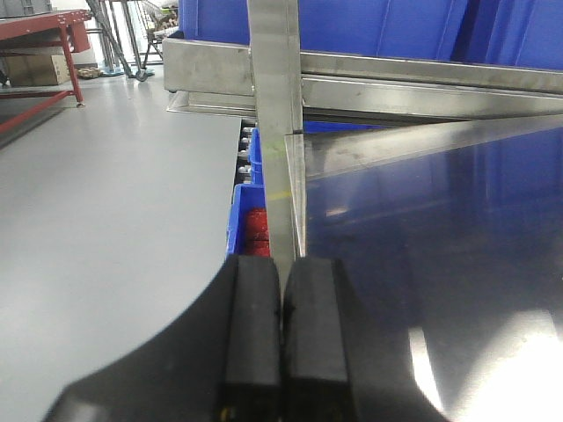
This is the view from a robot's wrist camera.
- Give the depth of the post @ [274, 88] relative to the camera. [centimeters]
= 55.9
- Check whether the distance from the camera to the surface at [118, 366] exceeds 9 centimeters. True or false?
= false
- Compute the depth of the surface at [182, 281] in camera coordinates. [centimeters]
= 159.4
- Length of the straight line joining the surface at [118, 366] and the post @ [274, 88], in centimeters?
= 51.6
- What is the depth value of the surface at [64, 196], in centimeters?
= 204.8
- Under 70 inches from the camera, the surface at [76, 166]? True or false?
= false
